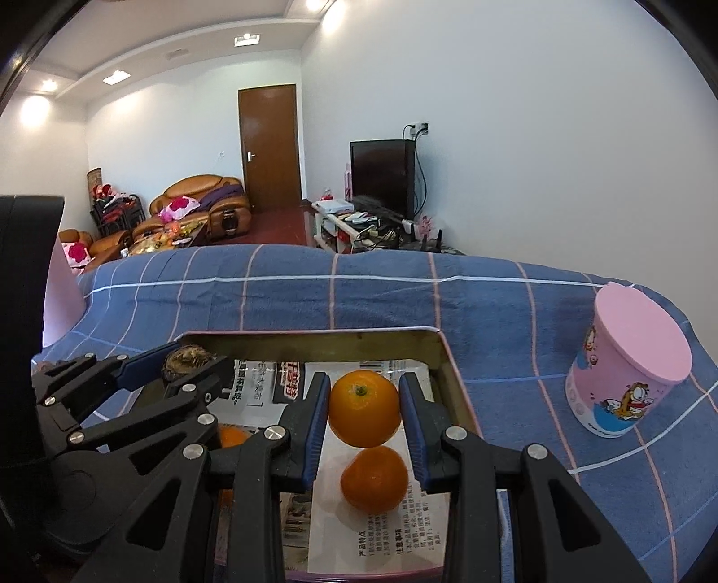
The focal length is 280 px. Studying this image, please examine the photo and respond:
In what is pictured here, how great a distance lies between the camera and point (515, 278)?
0.223 m

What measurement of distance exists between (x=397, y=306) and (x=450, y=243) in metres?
1.255

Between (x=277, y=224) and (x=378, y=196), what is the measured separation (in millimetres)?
2109

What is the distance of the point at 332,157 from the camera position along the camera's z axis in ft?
8.720

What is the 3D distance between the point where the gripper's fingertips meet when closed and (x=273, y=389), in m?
0.096

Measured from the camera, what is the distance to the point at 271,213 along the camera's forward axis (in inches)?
152.45

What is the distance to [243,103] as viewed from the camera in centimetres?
294.3

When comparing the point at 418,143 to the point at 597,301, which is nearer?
the point at 597,301

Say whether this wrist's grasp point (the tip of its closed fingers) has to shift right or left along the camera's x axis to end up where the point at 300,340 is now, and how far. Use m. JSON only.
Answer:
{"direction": "left", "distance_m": 0.045}

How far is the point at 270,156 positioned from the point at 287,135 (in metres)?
0.429

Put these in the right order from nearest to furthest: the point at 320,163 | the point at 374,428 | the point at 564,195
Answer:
the point at 374,428
the point at 564,195
the point at 320,163

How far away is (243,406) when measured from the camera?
18.1 cm

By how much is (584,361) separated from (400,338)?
0.145 metres

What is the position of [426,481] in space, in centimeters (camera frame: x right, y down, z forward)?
(1.8, 4.8, 6.4)

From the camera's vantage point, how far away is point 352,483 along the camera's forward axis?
0.113m

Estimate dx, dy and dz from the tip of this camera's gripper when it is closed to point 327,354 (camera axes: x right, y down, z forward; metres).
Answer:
(-0.027, -0.003, 0.071)

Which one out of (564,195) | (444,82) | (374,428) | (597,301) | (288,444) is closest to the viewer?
(288,444)

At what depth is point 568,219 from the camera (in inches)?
28.08

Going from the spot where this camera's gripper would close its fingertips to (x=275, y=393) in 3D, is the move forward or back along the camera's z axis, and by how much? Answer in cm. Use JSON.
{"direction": "forward", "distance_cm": 6.2}

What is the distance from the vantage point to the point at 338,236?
6.468 ft

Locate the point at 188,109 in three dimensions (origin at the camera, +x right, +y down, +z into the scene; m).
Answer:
(-2.529, -2.902, 2.606)

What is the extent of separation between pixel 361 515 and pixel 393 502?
0.99 inches

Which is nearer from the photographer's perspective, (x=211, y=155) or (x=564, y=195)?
(x=564, y=195)

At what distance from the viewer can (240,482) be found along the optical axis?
0.055 meters

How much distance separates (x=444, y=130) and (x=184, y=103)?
3.907 metres

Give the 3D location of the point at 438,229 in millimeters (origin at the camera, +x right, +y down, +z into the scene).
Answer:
(382, -395, 1304)

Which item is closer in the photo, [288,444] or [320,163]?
[288,444]
